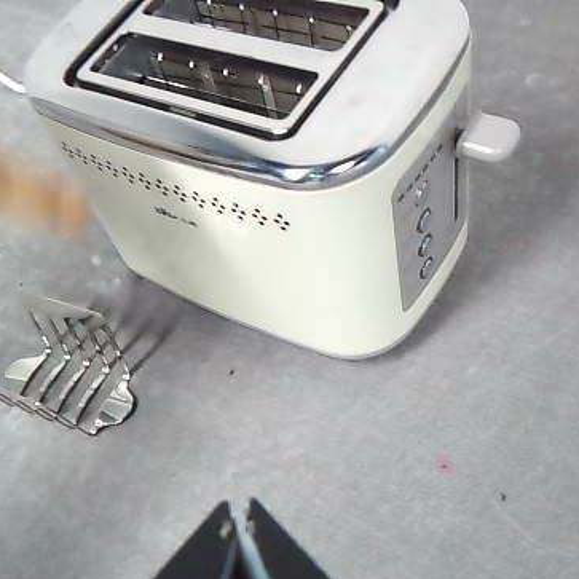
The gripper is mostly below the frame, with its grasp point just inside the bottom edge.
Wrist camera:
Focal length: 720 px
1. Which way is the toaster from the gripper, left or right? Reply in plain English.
From what I can see, right.
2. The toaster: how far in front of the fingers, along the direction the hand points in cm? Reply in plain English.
It's 26.1cm.
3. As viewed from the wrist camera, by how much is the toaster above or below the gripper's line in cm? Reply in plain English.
Just 5.0cm up.
